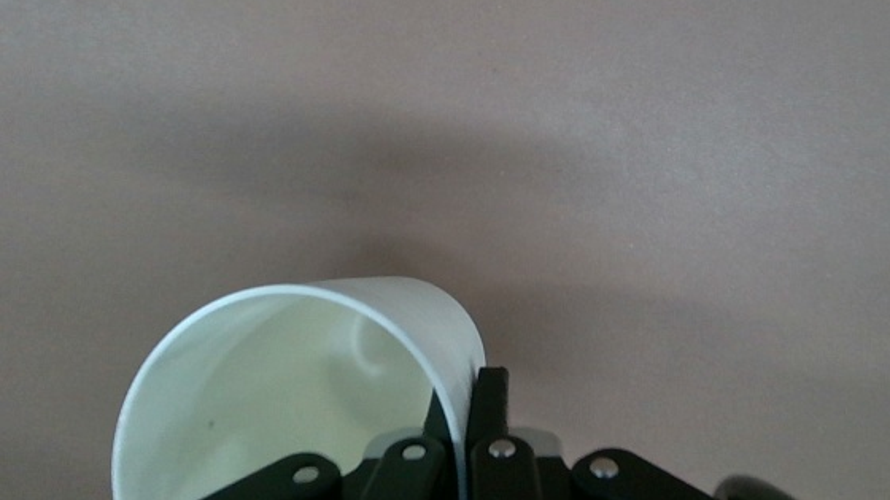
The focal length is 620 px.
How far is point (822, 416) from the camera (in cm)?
24.9
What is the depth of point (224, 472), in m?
0.16
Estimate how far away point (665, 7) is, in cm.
24.7
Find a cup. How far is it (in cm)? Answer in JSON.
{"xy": [280, 370], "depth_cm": 19.0}
